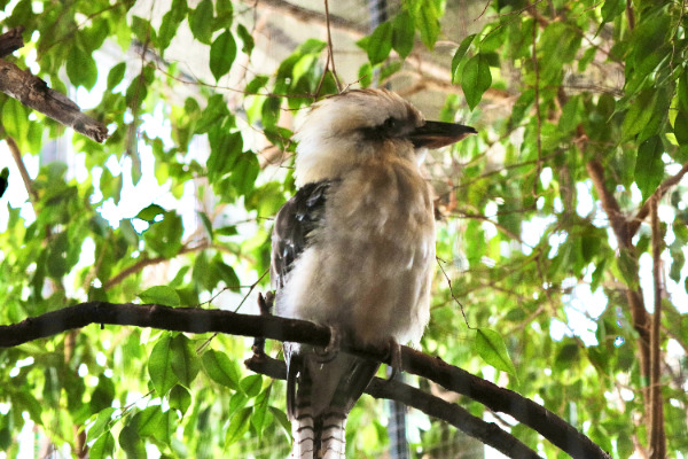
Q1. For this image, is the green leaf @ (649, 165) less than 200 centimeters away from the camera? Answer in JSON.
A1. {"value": true}

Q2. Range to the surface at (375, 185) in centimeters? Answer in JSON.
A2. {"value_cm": 160}

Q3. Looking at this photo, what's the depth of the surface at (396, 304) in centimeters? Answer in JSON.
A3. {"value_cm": 159}

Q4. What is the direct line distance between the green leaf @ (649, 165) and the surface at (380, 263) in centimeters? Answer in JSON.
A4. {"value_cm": 39}

